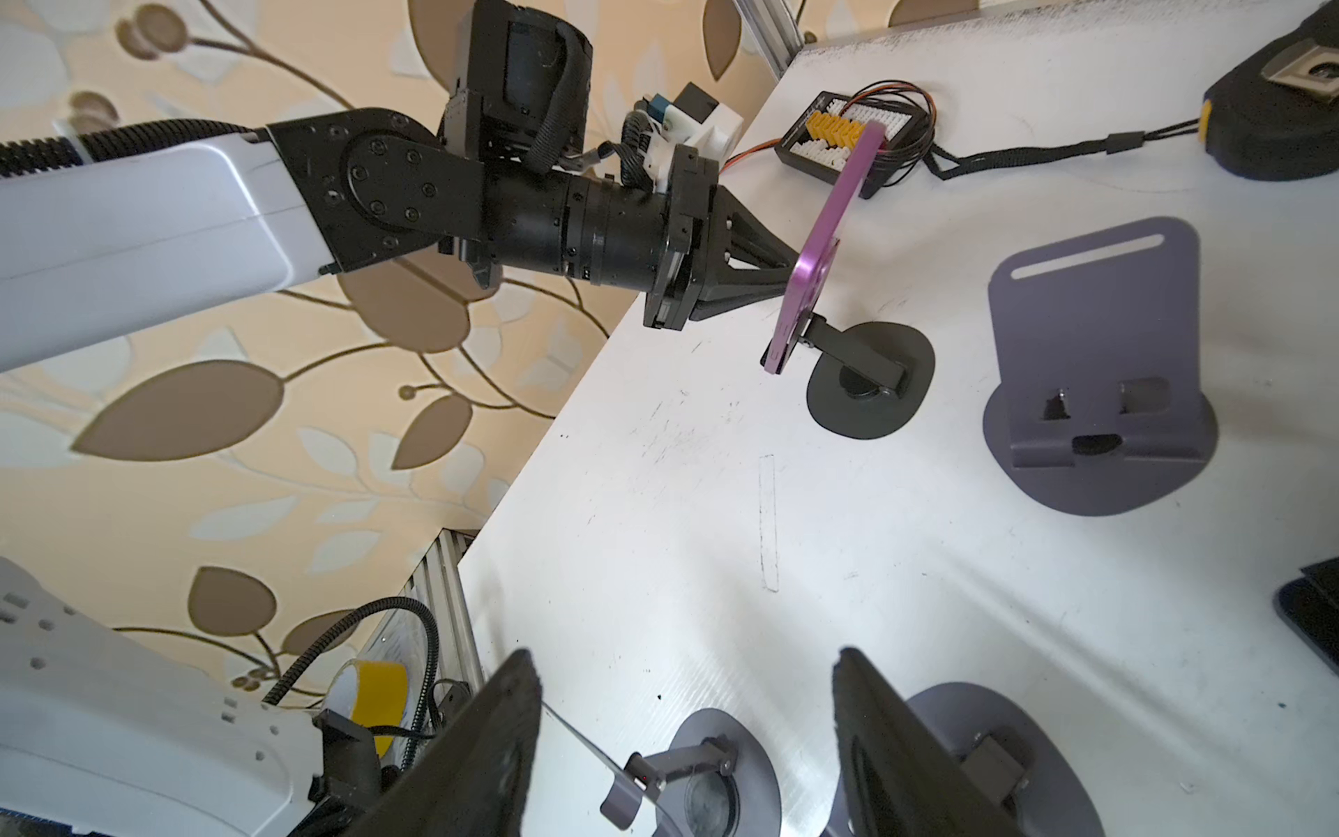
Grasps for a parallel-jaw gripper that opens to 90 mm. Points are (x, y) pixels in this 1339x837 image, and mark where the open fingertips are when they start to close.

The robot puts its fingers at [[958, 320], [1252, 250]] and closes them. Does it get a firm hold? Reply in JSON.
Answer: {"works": true}

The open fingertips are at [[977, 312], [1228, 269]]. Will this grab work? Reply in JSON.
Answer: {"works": true}

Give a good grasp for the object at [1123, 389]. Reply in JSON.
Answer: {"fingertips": [[974, 341], [1241, 306]]}

